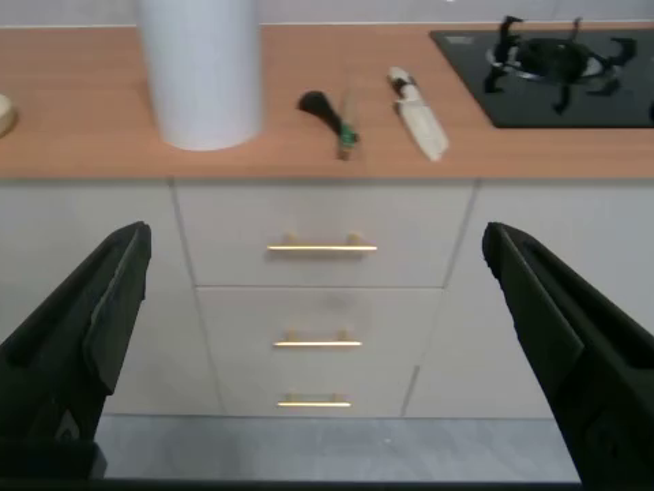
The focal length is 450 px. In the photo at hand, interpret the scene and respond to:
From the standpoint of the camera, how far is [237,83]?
1.602 feet

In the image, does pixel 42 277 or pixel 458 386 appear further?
pixel 458 386

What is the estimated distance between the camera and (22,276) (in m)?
0.63

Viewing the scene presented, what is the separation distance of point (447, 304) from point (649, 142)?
32.8 centimetres

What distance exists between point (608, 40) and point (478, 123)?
0.43 m

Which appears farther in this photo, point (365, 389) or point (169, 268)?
point (365, 389)

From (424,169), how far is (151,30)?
325 mm

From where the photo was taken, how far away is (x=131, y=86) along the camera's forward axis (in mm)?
641

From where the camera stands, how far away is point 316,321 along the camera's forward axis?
72.2cm

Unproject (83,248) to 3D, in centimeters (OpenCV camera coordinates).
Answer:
(-33.8, 0.5, 59.3)

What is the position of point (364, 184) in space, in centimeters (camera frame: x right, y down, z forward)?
(4.3, -7.2, 53.8)

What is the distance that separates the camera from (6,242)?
0.58 metres

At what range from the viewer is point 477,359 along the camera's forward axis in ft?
2.71

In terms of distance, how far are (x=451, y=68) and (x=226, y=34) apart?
0.42 meters

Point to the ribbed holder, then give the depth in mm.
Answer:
[199,75], 460 mm

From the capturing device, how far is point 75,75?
0.67m

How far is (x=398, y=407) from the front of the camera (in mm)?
944
